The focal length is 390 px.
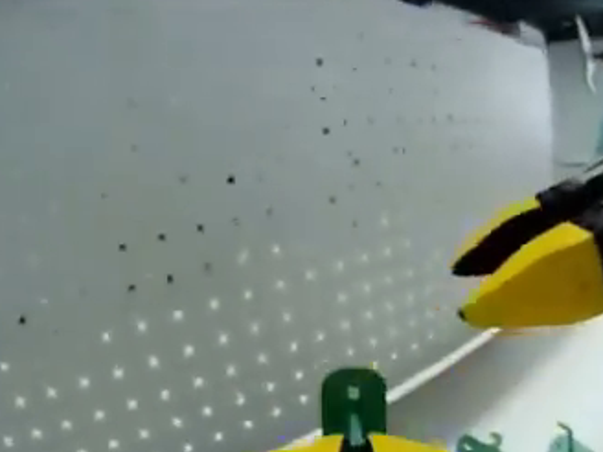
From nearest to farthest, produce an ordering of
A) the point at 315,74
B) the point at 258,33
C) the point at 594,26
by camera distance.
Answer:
the point at 258,33
the point at 315,74
the point at 594,26

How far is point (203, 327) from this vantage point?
0.251 metres

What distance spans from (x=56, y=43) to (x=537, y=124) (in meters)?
0.532

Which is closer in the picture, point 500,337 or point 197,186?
point 197,186

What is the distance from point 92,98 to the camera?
0.199 metres

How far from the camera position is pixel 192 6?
220 mm

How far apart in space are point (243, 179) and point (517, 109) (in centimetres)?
36.0

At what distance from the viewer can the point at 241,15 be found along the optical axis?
0.237m

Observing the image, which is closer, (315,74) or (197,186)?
(197,186)

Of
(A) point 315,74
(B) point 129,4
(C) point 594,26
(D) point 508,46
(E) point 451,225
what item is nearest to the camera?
(B) point 129,4

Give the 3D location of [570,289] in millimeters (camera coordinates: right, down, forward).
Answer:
(84, 19, 101)

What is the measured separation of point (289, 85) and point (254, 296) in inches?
5.88

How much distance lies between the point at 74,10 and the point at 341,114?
0.206m

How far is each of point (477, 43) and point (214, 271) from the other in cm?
35.4

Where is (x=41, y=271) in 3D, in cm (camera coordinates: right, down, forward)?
(-15.6, 2.3, 19.5)

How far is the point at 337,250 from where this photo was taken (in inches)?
11.83

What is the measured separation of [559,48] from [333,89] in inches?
206.67

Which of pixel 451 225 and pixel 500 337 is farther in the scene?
pixel 500 337

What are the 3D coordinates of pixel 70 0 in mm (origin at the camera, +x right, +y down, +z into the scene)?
(-145, -138, 179)

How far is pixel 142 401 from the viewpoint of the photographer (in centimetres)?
23.3

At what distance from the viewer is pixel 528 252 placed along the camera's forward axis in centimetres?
11.0

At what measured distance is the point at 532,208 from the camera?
135 millimetres

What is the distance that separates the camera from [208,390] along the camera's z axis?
257mm
